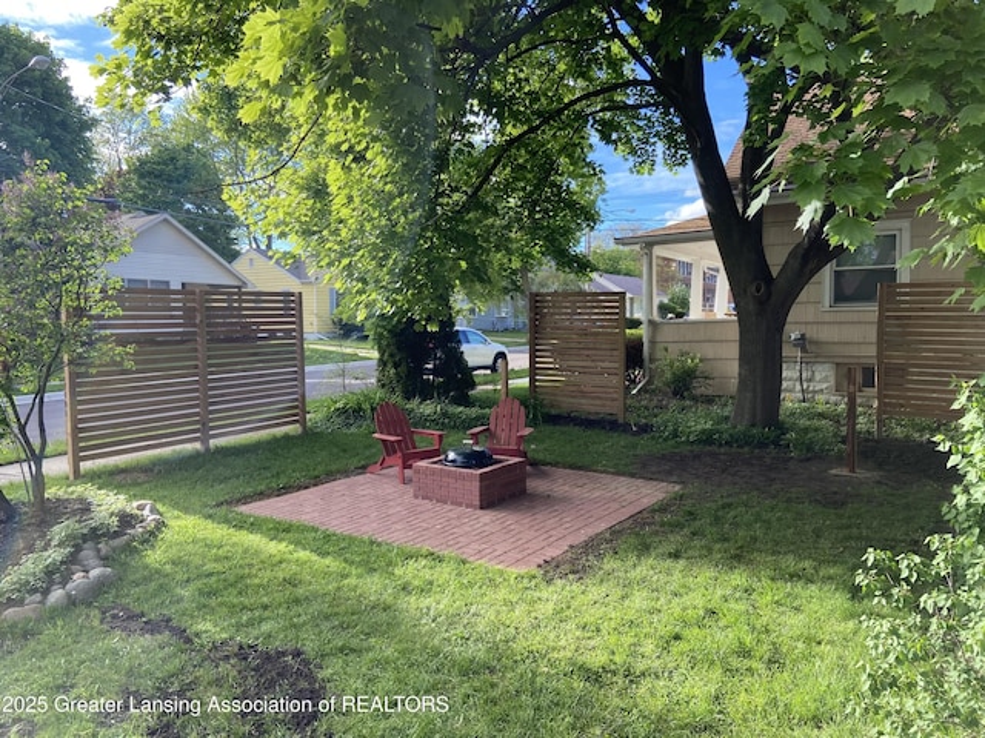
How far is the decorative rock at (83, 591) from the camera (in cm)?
389.8
